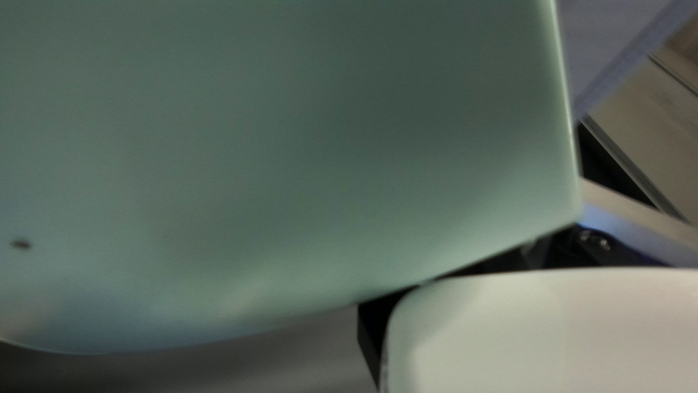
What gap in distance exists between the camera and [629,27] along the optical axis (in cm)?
42.7

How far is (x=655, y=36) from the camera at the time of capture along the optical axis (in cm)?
43.5

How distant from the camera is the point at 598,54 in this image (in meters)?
0.451
